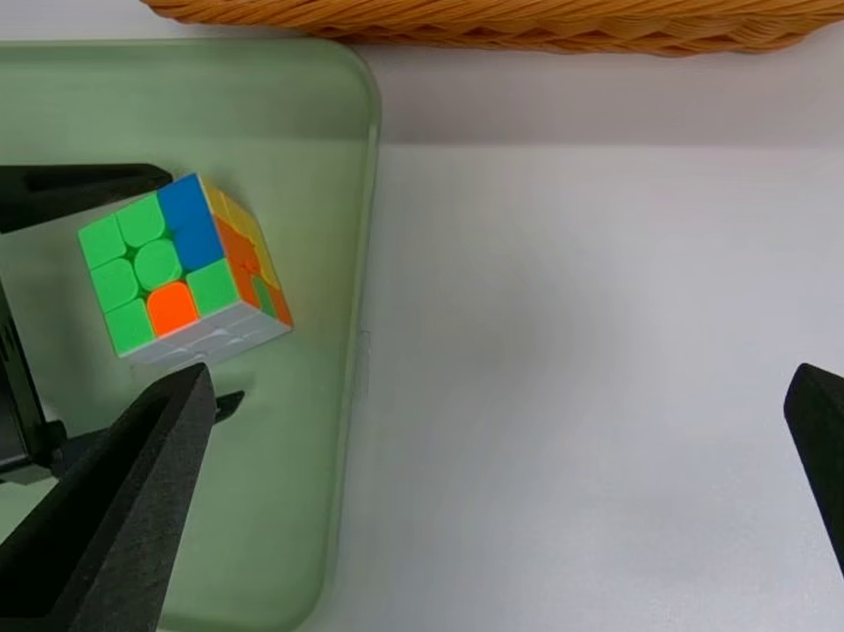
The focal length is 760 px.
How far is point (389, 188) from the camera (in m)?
0.335
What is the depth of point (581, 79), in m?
0.325
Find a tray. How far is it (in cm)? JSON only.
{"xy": [253, 111], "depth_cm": 34.7}
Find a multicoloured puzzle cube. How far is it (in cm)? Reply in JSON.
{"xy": [190, 299], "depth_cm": 28.2}
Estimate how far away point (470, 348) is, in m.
0.323
